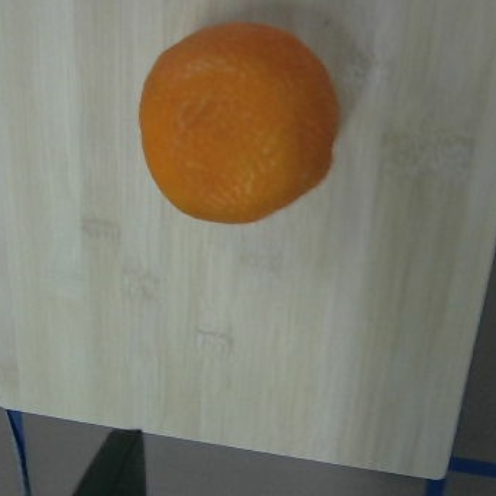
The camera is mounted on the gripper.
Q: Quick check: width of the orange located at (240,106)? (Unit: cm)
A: Around 6.7 cm, I'd say.
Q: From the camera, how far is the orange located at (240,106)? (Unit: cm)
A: It's roughly 20.3 cm from the lens.
